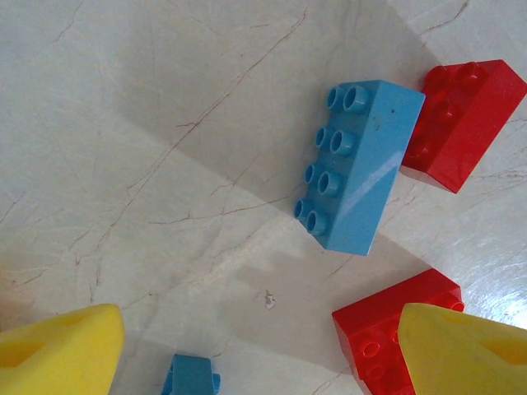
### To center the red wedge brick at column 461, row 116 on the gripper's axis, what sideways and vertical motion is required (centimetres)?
7 centimetres to the right; 5 centimetres up

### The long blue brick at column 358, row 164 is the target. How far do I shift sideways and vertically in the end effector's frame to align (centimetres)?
3 centimetres to the right; 3 centimetres up

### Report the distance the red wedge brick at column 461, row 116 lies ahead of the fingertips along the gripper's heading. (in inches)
2 inches

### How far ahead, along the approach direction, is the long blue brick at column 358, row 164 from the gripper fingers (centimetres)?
4 centimetres

